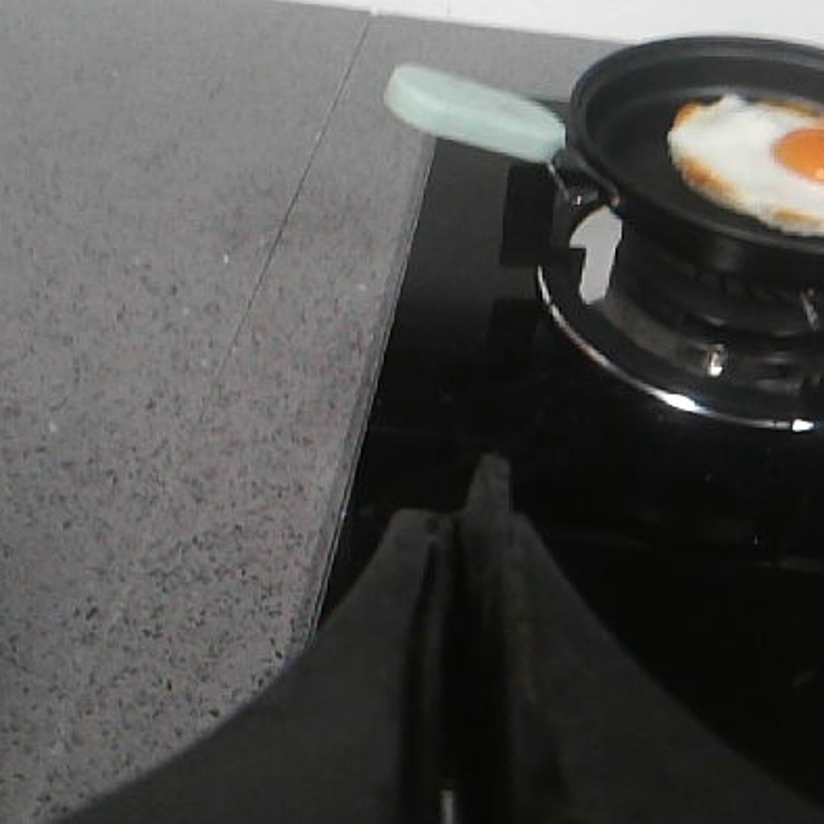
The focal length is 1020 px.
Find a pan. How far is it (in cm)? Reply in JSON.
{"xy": [620, 115], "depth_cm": 43.1}
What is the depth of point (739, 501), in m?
0.36
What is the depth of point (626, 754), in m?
0.07
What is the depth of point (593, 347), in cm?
40.5
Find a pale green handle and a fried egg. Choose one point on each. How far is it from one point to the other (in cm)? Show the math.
Pale green handle: at (443, 105), depth ≈ 32.7 cm
Fried egg: at (783, 163), depth ≈ 40.0 cm
Difference across the image ≈ 13.1 cm
Depth difference = 40.0 - 32.7 = 7.3 cm
Distance = sqrt(difference across the image^2 + depth difference^2) = sqrt(13.1^2 + 7.3^2) = 15.0 cm
